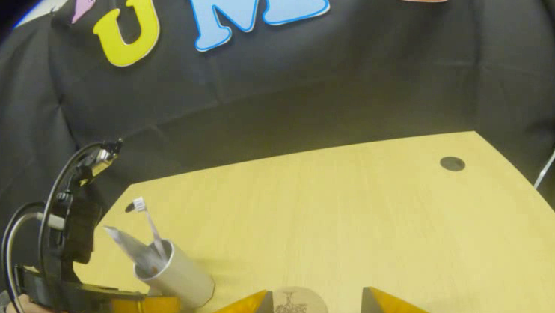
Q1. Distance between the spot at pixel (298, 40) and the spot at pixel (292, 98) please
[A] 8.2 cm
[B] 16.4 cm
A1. B

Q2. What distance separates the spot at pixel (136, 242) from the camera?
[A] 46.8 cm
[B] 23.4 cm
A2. B

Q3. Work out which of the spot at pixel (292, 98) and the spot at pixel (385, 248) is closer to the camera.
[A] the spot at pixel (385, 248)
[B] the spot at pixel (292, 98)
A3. A

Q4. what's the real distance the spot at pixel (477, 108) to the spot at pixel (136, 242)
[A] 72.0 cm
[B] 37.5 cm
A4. A

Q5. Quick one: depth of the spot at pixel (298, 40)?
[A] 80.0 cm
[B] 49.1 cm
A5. B

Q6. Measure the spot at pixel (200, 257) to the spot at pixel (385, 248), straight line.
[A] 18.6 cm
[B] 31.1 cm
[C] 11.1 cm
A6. B

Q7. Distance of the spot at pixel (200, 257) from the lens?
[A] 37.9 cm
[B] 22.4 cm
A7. A

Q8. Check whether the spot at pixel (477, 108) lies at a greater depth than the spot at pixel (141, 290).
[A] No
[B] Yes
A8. B

